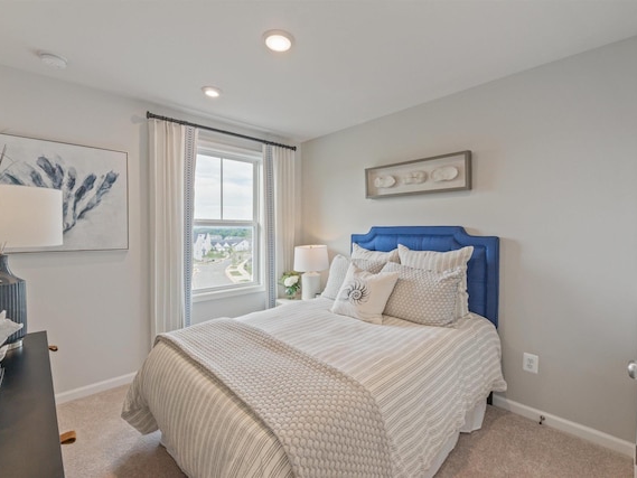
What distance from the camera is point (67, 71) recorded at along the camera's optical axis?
2.28 meters

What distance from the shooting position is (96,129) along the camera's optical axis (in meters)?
2.58

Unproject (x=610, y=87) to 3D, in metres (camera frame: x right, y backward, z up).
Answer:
(1.76, -1.85, 0.91)

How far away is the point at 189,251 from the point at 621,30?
3.45m

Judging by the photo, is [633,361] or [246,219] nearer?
[633,361]

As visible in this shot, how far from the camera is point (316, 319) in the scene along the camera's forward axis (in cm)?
225

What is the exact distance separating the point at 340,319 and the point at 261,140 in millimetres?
2260

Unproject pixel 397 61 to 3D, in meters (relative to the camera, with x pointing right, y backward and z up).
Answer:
(0.53, -2.09, 1.18)

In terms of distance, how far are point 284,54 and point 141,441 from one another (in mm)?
2602

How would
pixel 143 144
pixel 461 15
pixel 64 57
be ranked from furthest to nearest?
pixel 143 144
pixel 64 57
pixel 461 15

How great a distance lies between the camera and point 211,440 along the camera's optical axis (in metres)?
1.23

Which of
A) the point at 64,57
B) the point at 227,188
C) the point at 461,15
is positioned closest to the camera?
the point at 461,15

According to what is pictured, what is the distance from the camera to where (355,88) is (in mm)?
2502

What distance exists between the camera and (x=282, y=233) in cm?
374

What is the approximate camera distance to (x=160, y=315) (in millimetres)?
2873

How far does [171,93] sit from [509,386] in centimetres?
346

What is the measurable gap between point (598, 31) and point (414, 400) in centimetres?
226

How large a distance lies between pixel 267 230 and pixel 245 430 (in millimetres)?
2642

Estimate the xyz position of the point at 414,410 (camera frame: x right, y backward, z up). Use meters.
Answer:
(0.45, -1.46, -0.79)

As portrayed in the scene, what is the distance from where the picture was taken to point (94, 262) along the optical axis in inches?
103

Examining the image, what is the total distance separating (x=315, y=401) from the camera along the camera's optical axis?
1188mm

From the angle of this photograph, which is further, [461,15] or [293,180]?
[293,180]
